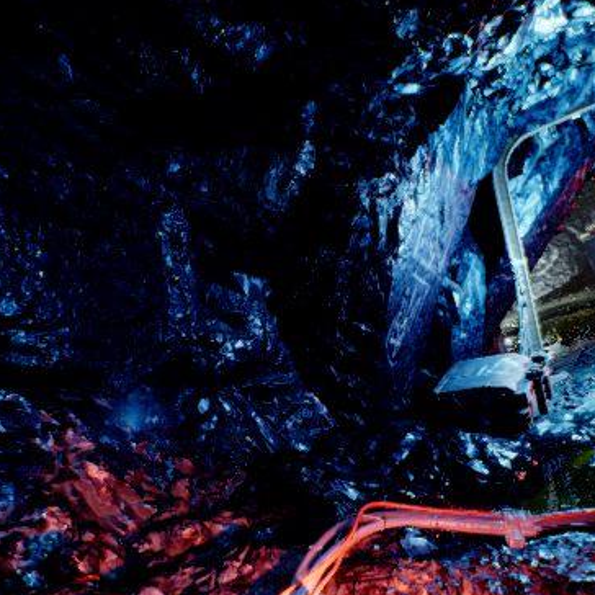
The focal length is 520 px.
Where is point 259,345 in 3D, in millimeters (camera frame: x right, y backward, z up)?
(-356, -5269, -510)

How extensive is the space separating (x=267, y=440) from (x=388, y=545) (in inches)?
76.7

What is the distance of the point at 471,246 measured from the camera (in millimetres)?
7873

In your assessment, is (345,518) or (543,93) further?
(543,93)

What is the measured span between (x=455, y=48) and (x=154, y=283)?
2.66m

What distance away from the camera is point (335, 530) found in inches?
128

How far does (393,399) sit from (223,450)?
3.51 m

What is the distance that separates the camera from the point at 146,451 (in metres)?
3.73

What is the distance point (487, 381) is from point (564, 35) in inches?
156

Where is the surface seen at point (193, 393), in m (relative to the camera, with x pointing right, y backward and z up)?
(-0.82, -4.32, -0.80)

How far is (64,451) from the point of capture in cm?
329

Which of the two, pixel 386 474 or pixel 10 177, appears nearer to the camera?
pixel 10 177

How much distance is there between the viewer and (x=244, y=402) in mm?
4876

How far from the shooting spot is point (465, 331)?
25.1 ft

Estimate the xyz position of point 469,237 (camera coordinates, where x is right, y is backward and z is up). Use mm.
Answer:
(2642, -7925, 865)

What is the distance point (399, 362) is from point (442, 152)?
2.61 m

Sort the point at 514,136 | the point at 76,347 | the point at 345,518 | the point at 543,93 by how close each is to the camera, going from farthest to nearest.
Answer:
the point at 514,136 > the point at 543,93 > the point at 76,347 > the point at 345,518

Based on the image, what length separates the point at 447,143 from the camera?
20.1ft

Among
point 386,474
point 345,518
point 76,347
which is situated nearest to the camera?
point 345,518

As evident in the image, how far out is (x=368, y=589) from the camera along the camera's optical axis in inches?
102

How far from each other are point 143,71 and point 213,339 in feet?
6.81

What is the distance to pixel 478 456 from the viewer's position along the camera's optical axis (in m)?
5.11

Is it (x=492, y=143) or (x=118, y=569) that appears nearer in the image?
(x=118, y=569)
